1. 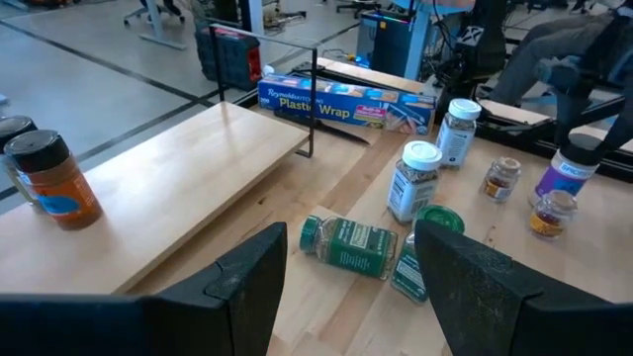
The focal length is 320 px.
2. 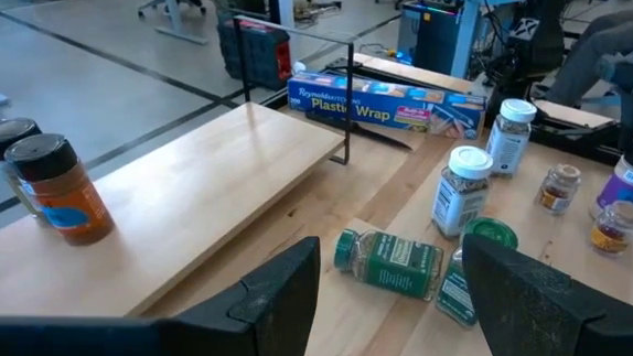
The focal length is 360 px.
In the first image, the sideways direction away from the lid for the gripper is left.
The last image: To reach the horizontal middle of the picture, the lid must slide left.
